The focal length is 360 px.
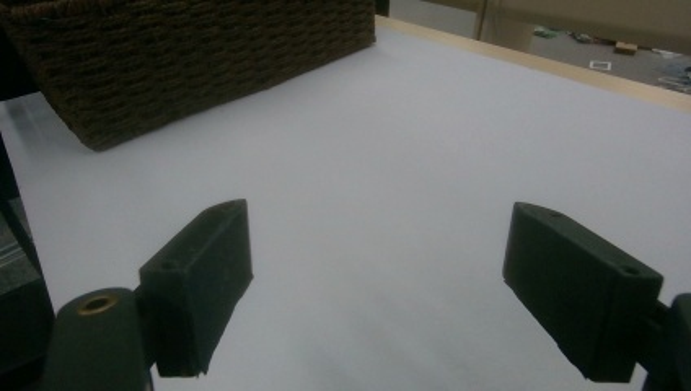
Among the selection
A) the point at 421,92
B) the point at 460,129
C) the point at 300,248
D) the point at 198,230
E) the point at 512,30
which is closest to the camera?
the point at 198,230

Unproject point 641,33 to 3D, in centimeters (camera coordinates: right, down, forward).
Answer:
(107.2, -58.6, 127.4)

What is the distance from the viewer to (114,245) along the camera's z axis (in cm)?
24.8

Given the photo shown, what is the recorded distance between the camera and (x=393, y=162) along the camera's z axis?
11.83 inches

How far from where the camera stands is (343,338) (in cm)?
18.9

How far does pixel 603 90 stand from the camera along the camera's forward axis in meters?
0.375

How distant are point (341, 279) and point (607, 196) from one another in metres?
0.203

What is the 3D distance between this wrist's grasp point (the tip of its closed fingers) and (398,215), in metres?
0.145

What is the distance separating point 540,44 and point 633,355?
8.335ft

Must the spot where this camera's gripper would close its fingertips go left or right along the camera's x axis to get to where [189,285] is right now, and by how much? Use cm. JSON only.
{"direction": "left", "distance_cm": 3.8}

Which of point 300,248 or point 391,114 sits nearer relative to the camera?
point 300,248

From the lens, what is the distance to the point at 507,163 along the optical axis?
11.44 inches

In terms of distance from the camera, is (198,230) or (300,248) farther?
(300,248)

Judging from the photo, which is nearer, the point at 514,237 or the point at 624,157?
the point at 514,237

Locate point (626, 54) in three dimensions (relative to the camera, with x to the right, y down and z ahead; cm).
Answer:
(157.6, -78.9, 196.8)

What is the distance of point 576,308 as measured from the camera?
0.250 feet

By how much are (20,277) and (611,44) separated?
106.79 inches

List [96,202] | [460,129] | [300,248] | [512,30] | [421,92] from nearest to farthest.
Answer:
[300,248] < [96,202] < [460,129] < [421,92] < [512,30]

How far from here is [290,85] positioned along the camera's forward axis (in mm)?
421

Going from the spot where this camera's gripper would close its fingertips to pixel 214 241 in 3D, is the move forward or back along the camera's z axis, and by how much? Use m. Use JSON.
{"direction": "back", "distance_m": 0.034}

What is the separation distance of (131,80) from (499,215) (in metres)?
0.339

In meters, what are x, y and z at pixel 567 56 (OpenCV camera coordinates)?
(1.273, -0.796, 2.008)

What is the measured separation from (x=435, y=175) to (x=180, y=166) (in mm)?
221

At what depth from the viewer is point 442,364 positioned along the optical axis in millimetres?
176

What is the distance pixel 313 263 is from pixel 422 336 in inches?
3.13

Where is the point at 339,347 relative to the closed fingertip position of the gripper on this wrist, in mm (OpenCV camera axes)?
(-11, 73, 73)

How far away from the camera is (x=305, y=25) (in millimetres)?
416
